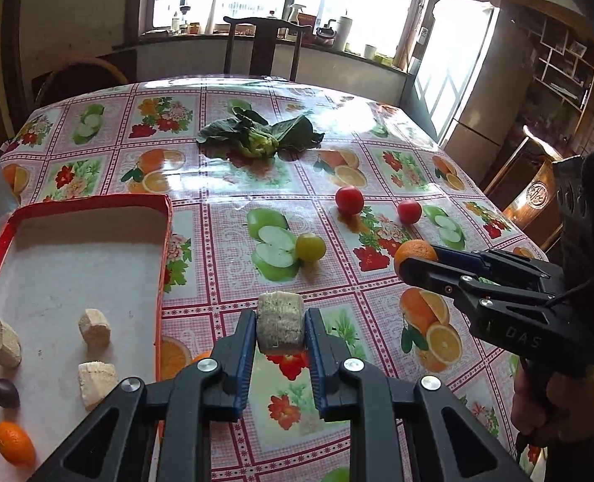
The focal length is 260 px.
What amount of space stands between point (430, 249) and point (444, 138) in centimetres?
144.8

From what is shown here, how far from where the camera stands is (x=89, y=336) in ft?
0.404

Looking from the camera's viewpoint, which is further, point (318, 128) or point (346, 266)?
point (318, 128)

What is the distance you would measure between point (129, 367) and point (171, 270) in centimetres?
8.9

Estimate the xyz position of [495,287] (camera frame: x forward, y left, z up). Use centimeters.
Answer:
(11.1, -11.2, -2.4)

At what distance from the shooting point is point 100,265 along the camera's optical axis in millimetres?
175

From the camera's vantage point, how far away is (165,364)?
0.145 m

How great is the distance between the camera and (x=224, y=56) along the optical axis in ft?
3.647

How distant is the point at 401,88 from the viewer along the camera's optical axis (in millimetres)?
1494

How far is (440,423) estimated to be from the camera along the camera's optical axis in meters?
0.049

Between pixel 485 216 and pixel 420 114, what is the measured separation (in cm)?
141.6

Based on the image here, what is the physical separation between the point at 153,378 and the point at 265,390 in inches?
3.06

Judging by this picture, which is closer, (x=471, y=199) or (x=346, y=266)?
(x=346, y=266)

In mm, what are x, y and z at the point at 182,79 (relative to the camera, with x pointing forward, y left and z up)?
(366, 200, 297)

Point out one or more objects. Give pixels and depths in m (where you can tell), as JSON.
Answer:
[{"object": "red-rimmed shallow tray", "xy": [165, 243]}, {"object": "small orange kumquat-like fruit", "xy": [15, 442]}, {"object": "dark round plum", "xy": [5, 393]}, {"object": "flowered plastic tablecloth", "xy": [225, 236], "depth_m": 0.233}, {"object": "round orange", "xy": [414, 250], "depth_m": 0.166}]

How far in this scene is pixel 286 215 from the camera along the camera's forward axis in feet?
0.879

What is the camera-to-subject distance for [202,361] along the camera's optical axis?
0.076 metres

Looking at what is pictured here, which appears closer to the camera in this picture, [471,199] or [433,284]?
[433,284]
